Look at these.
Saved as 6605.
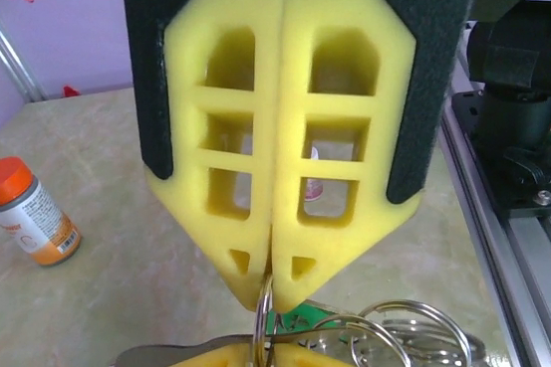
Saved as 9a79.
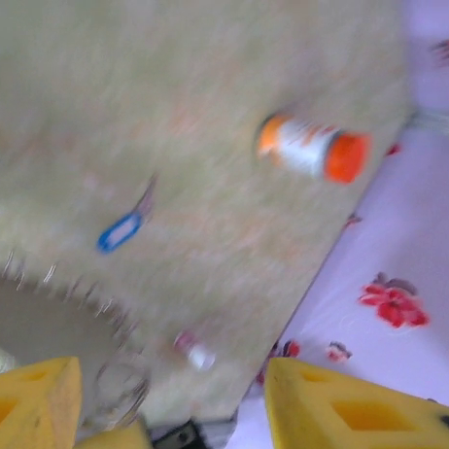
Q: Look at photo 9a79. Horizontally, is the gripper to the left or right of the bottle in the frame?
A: left
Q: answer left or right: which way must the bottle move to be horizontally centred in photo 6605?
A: right
